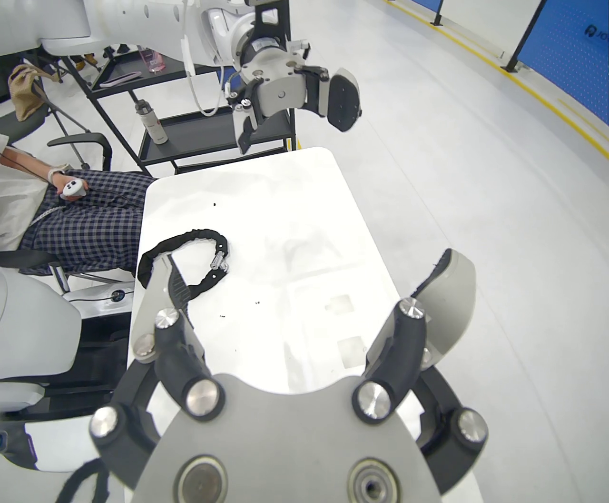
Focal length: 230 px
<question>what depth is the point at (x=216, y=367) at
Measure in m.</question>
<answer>0.45 metres</answer>
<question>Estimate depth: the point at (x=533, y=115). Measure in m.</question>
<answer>1.77 metres</answer>
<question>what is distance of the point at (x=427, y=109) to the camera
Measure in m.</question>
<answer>1.84 metres</answer>
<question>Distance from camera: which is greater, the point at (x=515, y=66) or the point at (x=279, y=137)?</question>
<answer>the point at (x=515, y=66)</answer>
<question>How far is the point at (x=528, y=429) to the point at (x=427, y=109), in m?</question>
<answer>2.15 metres</answer>
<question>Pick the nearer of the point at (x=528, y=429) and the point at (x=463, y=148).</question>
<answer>the point at (x=528, y=429)</answer>
